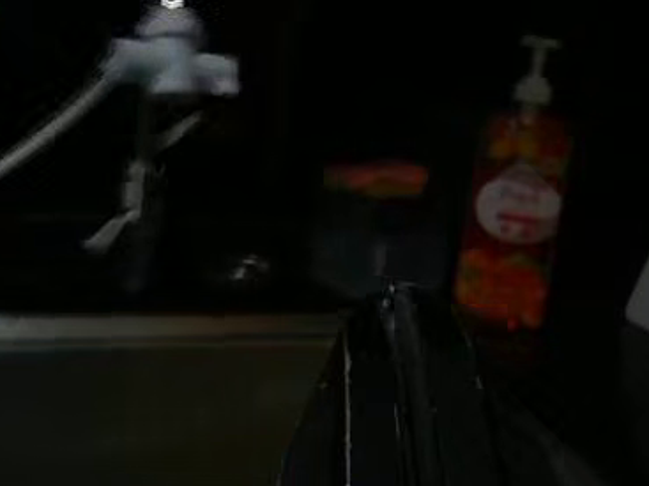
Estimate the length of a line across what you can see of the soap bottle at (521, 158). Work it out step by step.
True size ≈ 26.6 cm
Endpoints: (495, 324), (541, 38)
Size in pixels = √((541 − 495)² + (324 − 38)²) = 290 px
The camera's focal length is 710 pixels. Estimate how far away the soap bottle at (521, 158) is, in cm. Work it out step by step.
Depth = focal length × true size ÷ size in pixels = 710 × 26.6 ÷ 290 = 65.1 cm
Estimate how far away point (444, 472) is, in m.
0.070
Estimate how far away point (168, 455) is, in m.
0.635
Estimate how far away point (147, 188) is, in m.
0.617
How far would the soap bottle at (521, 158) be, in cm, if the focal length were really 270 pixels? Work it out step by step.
Depth = focal length × true size ÷ size in pixels = 270 × 26.6 ÷ 290 = 24.8 cm
